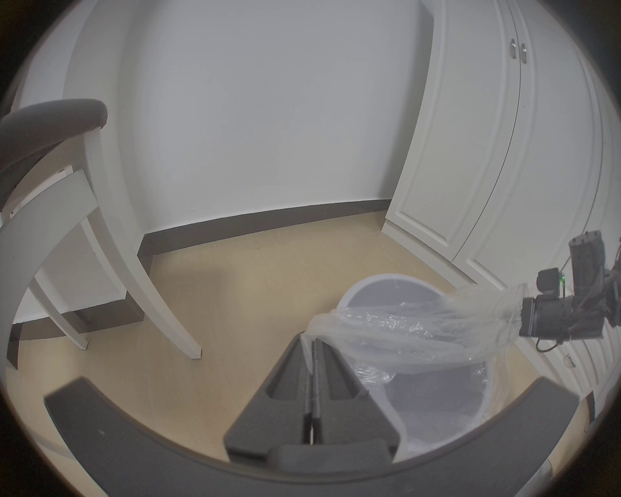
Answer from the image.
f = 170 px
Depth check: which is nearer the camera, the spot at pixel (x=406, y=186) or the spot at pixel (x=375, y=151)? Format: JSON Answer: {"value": "spot at pixel (x=406, y=186)"}
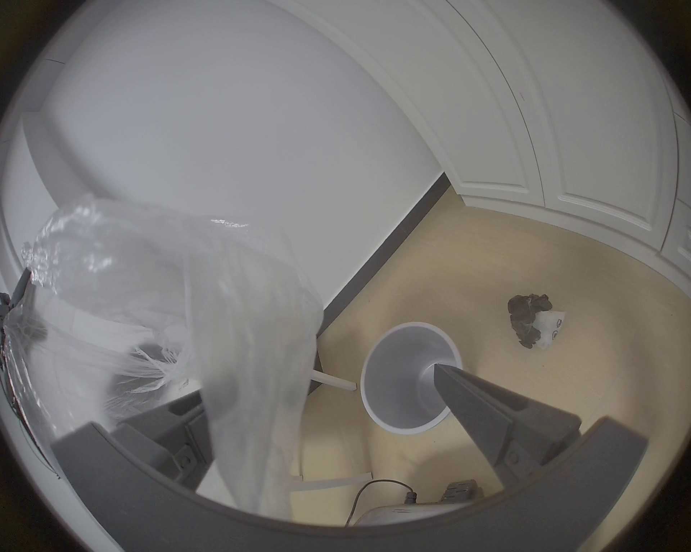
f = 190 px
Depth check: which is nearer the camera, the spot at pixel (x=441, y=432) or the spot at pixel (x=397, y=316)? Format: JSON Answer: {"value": "spot at pixel (x=441, y=432)"}
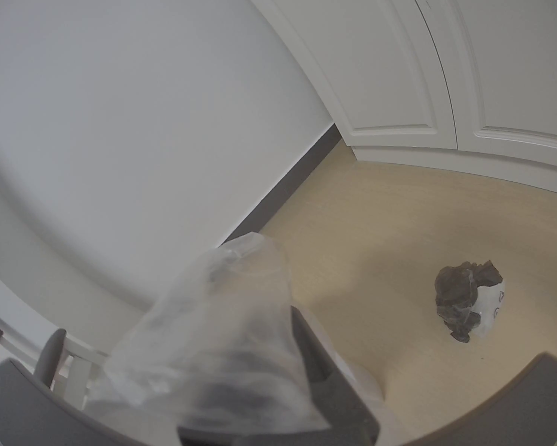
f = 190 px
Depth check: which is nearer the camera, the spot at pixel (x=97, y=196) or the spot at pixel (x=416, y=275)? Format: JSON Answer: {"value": "spot at pixel (x=416, y=275)"}
